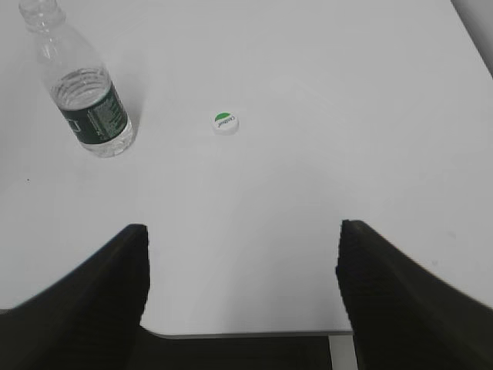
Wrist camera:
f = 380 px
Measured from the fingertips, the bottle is 29 cm away.
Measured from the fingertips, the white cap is 32 cm away.
